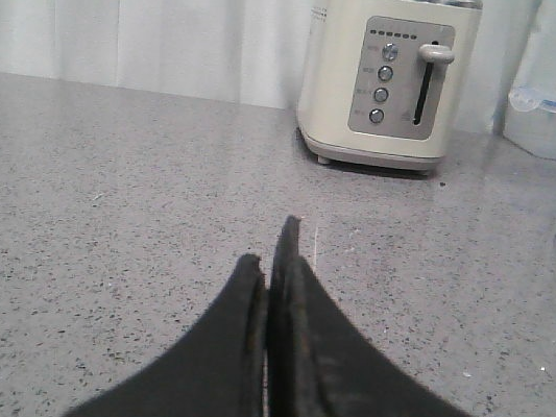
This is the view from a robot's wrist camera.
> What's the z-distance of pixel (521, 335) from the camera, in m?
~0.298 m.
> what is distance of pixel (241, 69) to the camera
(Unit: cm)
~73.6 cm.
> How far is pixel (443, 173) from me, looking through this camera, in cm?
~55.9 cm.
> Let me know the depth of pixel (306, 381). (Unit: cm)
~6.7 cm.
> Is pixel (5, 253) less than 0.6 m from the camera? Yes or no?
Yes.
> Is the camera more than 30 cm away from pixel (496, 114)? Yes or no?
Yes.
